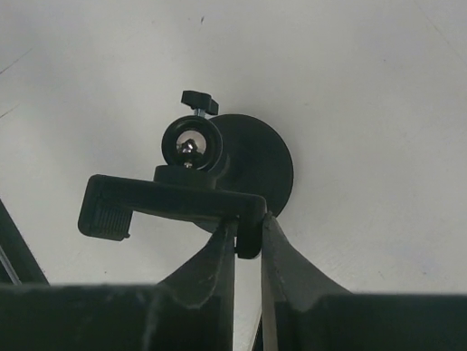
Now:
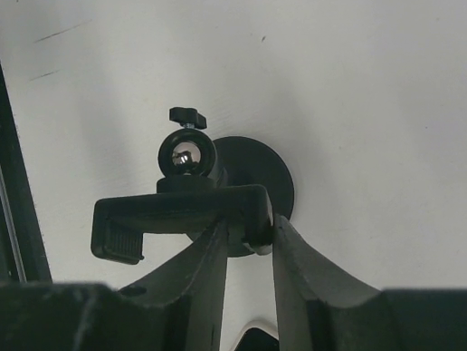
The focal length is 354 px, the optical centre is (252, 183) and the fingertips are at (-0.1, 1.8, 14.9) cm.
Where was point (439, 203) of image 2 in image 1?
[416, 130]
